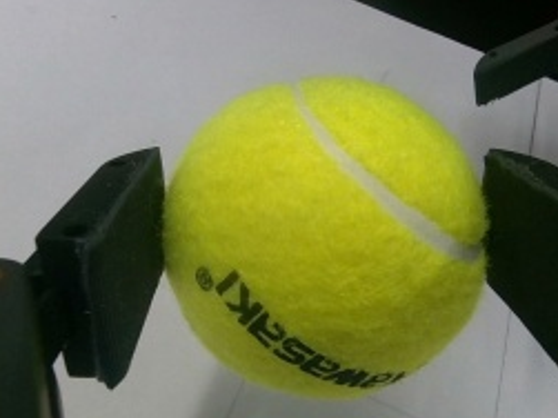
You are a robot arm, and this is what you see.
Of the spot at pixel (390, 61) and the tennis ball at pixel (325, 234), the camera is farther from the spot at pixel (390, 61).
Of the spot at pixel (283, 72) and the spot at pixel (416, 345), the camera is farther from the spot at pixel (283, 72).
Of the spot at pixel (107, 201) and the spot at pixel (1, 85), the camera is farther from the spot at pixel (1, 85).
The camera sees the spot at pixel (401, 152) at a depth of three inches.
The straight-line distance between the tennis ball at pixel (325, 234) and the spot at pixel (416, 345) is one inch.
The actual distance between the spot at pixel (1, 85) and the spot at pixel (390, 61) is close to eight inches.
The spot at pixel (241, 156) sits four inches from the camera.
